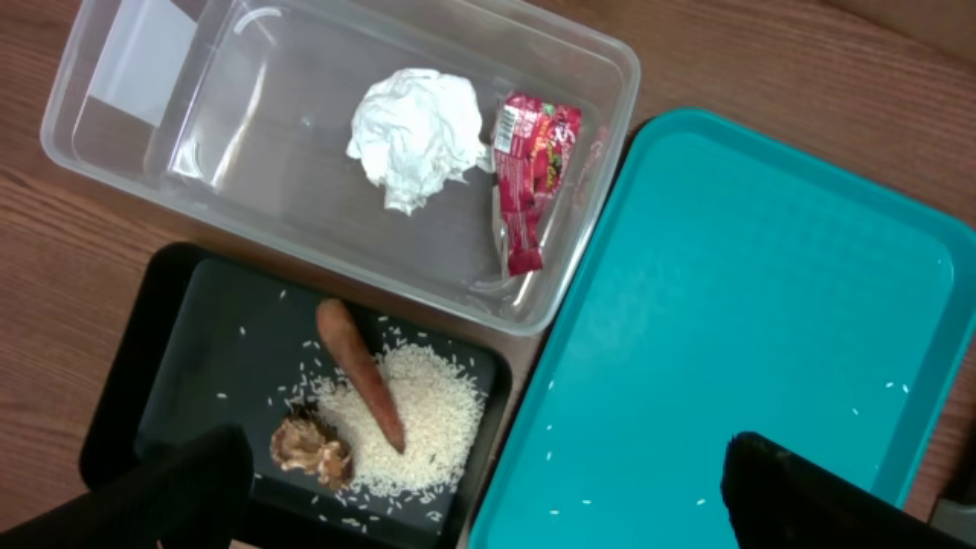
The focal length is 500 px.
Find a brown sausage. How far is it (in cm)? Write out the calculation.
Position in the image: (340, 336)
Edge pixels: (323, 303), (400, 452)
Size in pixels = √((400 - 323)² + (452 - 303)²) = 168 px
True size ≈ 12.5 cm
Distance = focal length · true size / size in pixels = 500 · 12.5 / 168 = 37.2 cm
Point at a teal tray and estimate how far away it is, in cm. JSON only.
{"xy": [767, 313], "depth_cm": 39.7}
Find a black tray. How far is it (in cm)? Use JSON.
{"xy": [188, 359], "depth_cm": 38.1}
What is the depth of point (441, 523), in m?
0.385
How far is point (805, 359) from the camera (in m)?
0.397
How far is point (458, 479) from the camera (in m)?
0.385
